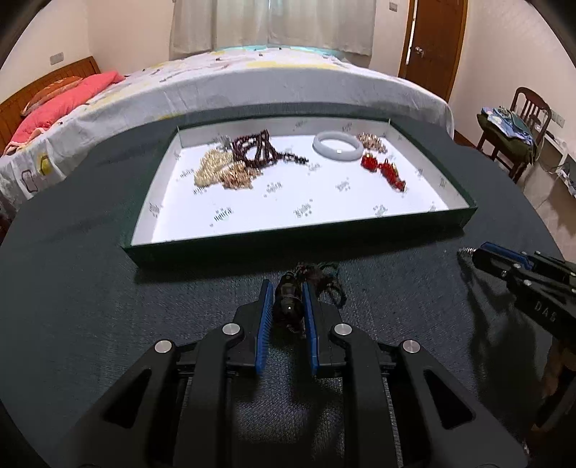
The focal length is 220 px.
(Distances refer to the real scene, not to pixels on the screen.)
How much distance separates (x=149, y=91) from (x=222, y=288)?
0.555 metres

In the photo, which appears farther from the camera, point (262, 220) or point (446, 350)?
point (262, 220)

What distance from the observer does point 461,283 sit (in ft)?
0.511

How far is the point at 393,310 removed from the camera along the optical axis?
0.470 feet

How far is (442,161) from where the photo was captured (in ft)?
1.023

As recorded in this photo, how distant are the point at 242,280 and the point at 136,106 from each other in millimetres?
564

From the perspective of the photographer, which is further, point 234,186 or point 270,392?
point 234,186

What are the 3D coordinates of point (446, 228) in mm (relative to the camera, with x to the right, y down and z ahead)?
(165, -5, 190)

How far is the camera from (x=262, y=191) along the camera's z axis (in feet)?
0.715

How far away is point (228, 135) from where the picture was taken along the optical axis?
0.284 m

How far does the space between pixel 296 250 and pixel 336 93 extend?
479 mm

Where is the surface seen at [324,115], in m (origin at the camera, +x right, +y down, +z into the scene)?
(0.052, -0.172, 0.291)

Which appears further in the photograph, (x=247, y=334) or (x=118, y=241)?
(x=118, y=241)

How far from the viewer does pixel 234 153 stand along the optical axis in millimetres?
253

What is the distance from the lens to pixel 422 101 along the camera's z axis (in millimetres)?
482

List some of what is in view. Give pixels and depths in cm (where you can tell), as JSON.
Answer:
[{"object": "white floor", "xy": [270, 207], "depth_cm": 20.5}, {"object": "door", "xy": [435, 40]}, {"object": "bed", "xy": [252, 79], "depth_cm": 42.5}, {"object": "white jade bangle", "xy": [337, 146]}]

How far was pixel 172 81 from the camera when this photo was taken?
1.355 ft

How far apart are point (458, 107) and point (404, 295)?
2878 millimetres
